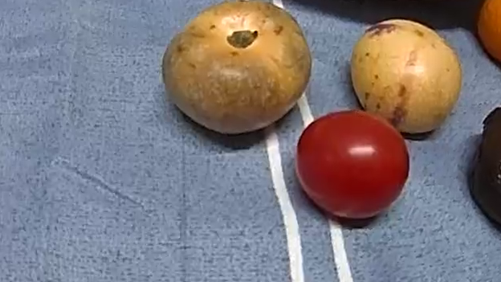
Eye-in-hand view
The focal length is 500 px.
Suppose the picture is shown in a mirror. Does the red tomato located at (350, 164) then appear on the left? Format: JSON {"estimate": "yes"}
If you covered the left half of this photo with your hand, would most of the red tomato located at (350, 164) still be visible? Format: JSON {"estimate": "yes"}
